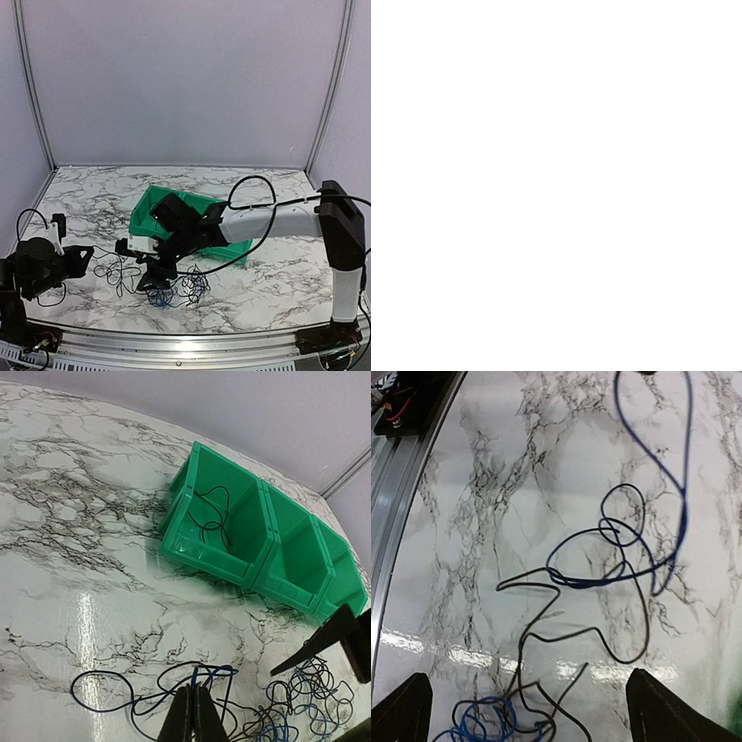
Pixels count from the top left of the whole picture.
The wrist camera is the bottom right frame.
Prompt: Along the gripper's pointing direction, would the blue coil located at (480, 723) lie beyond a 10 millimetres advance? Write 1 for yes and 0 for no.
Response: 1

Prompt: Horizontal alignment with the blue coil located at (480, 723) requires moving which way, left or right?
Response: Left.

